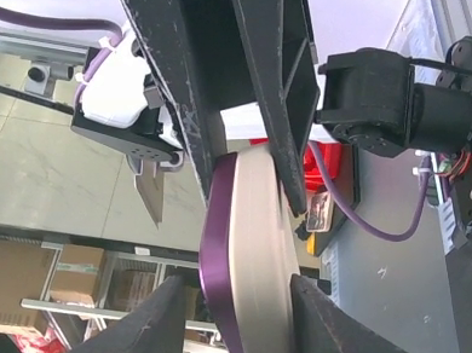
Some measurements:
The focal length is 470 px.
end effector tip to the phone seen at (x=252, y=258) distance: 28 millimeters.
